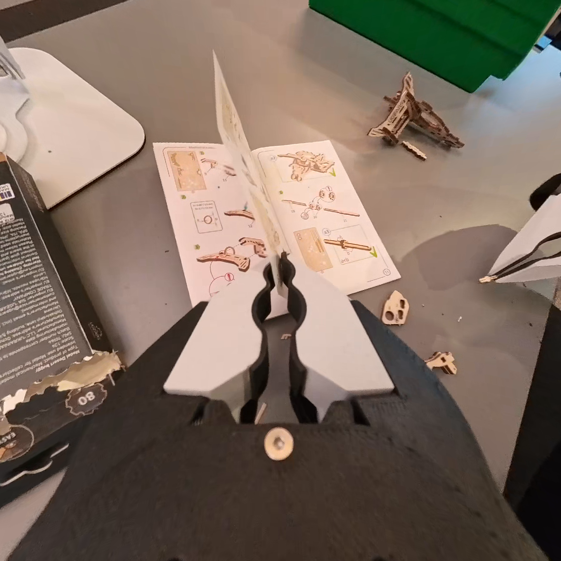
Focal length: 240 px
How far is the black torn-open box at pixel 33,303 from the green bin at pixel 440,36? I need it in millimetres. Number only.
494
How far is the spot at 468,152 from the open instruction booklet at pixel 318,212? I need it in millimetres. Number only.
223
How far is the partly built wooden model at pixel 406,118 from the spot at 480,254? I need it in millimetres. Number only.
162
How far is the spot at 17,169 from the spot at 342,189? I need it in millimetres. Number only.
257
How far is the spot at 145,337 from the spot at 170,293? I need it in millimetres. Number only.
34
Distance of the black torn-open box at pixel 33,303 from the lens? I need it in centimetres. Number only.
13.5
